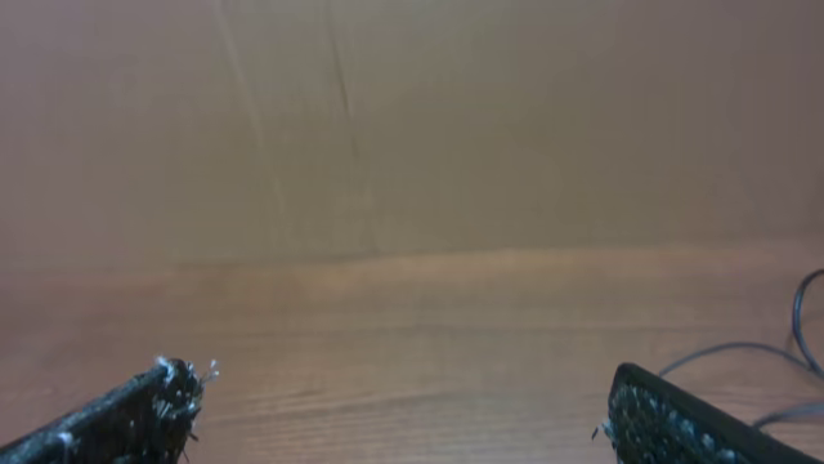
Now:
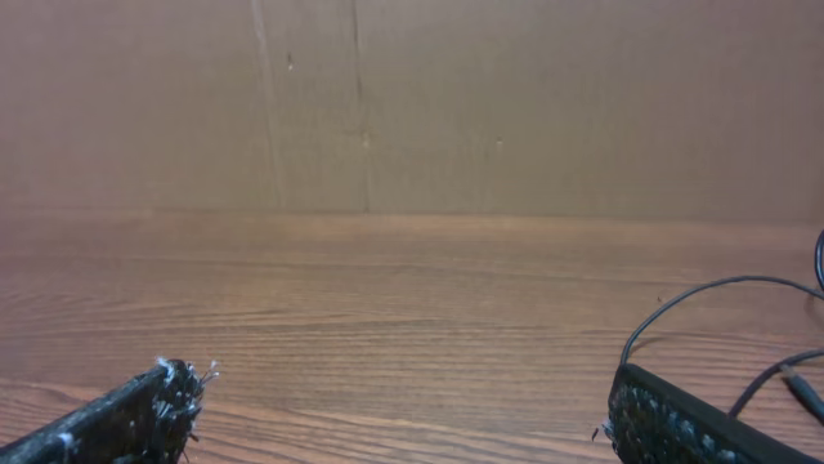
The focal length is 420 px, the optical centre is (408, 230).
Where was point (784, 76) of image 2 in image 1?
[773, 106]
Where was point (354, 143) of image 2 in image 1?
[356, 196]
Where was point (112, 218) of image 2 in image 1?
[137, 281]
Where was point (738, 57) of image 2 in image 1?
[727, 91]
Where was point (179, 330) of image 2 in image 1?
[229, 422]
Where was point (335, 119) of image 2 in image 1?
[335, 176]
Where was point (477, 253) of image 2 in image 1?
[484, 302]
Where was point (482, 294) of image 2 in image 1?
[493, 355]
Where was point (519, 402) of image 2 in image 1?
out of view
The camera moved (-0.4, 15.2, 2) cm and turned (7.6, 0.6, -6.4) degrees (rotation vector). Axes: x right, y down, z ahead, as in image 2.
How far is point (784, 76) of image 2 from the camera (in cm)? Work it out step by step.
Same point in image 1: (773, 106)
Lens distortion: small
Corrected for the turn = (773, 106) rotated by (-7.6, -0.6, 6.4) degrees = (765, 205)
Shift in y = 205 - 76 = 129 px
Pixels from centre = 205 - 230 = -25 px
Depth = (focal length · move down - pixels from centre · move ahead) / shift = (420 · 15.2 - (-25) · 2) / 129 = (6384 - (-50)) / 129 = 6434 / 129 = 49.9 cm
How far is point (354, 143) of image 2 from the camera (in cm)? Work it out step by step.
Same point in image 1: (356, 196)
Lens distortion: small
Corrected for the turn = (356, 196) rotated by (-7.6, -0.6, 6.4) degrees = (353, 246)
Shift in y = 246 - 143 = 103 px
Pixels from centre = 246 - 230 = 16 px
Depth = (focal length · move down - pixels from centre · move ahead) / shift = (420 · 15.2 - 16 · 2) / 103 = (6384 - 32) / 103 = 6352 / 103 = 61.7 cm
